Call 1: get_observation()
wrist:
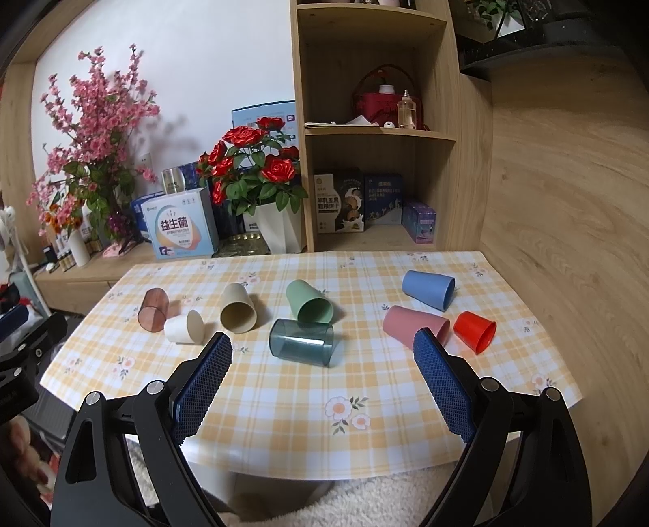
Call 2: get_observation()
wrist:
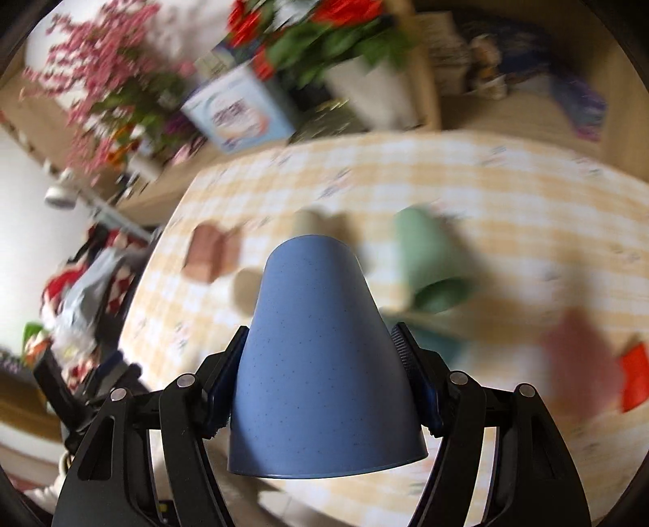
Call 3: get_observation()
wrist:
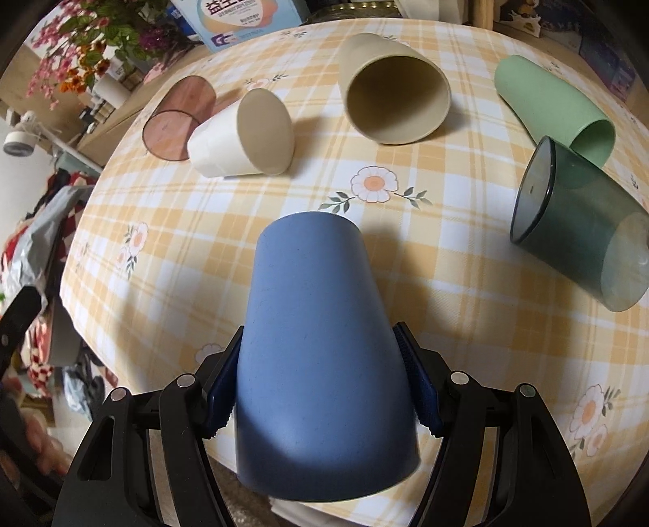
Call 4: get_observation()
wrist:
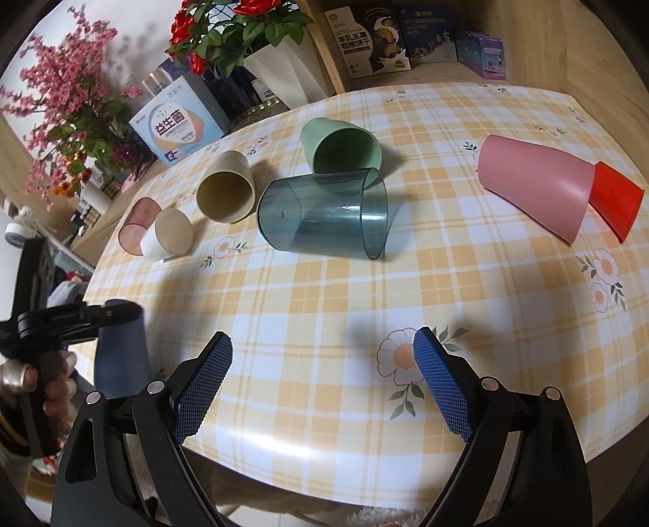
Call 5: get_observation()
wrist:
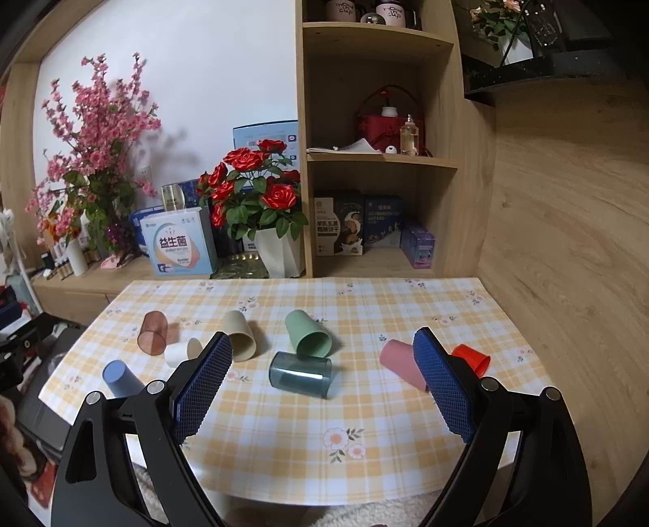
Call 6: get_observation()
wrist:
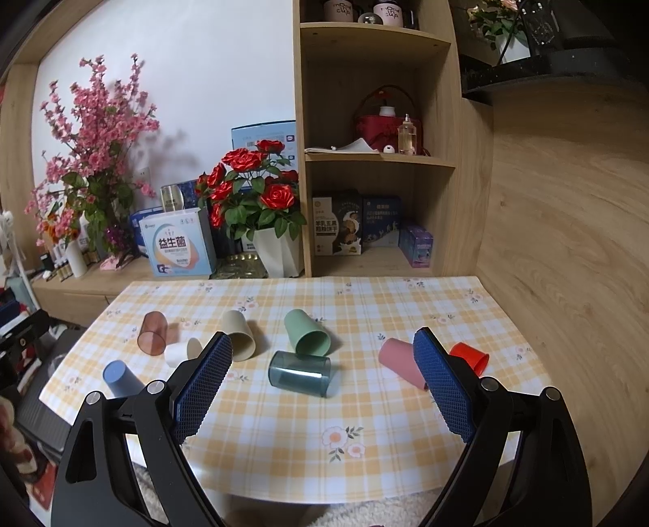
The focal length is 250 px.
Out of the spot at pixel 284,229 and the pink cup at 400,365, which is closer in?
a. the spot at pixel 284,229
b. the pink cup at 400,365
b.

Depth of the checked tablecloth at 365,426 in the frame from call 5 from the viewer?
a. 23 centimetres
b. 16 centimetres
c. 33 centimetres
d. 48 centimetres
c.

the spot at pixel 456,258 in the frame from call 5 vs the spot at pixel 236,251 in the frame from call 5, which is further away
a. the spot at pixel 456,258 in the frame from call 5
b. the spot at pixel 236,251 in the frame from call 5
b.

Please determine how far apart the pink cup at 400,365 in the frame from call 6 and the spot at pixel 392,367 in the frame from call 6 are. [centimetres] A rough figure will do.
2 centimetres

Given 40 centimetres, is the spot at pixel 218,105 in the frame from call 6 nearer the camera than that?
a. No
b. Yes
a.

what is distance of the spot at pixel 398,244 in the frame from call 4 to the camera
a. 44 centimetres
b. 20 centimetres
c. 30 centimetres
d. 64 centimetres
b.

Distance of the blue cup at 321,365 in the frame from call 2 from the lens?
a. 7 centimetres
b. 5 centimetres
a.

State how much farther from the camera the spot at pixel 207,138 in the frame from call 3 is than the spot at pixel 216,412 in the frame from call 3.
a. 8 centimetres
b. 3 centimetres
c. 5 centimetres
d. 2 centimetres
a.

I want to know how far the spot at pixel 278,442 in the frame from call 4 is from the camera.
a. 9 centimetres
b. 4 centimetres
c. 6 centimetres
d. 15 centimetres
d.

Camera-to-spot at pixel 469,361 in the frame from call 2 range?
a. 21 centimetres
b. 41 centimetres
a.

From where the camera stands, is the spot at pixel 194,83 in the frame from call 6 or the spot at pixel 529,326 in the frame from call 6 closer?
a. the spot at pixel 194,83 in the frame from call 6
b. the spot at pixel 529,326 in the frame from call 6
b.

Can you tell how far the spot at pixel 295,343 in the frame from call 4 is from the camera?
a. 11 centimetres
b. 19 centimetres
b.

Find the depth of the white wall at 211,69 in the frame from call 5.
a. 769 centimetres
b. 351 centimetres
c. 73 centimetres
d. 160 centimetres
c.

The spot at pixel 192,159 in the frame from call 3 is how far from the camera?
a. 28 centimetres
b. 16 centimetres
b.

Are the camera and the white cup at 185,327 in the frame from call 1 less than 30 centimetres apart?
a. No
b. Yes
a.

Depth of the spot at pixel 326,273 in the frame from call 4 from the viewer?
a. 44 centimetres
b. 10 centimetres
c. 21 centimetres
c.

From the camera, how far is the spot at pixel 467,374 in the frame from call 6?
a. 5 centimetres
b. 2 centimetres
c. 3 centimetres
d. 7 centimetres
d.

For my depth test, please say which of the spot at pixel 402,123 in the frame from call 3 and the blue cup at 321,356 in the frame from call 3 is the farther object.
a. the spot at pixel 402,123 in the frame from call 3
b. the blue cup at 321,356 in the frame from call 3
a.

